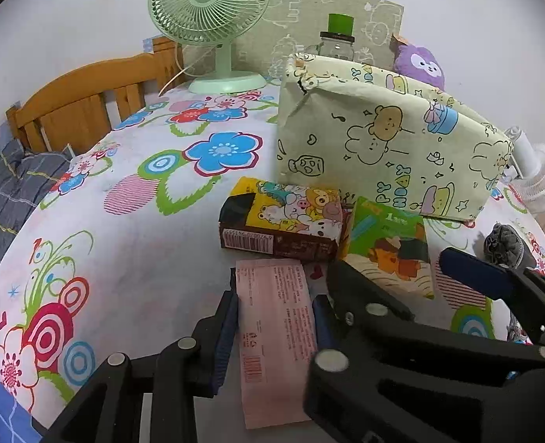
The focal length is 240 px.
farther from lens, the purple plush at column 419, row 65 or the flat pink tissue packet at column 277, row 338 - The purple plush
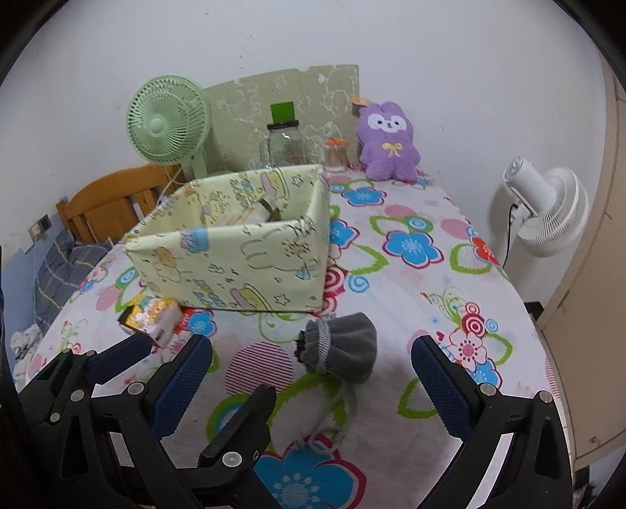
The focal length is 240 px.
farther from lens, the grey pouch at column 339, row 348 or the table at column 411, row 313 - The table
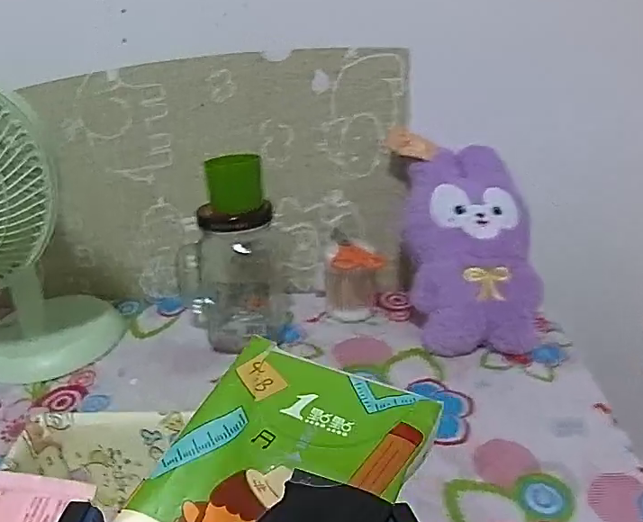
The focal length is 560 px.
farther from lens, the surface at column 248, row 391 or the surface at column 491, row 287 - The surface at column 491, row 287
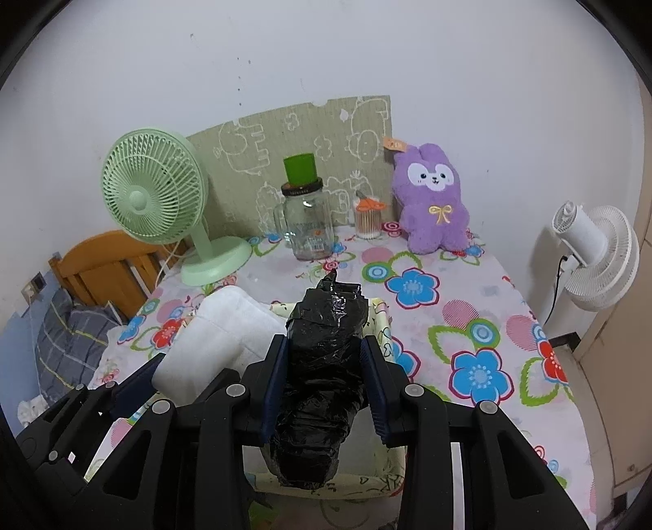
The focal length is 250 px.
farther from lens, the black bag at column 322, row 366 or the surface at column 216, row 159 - The surface at column 216, row 159
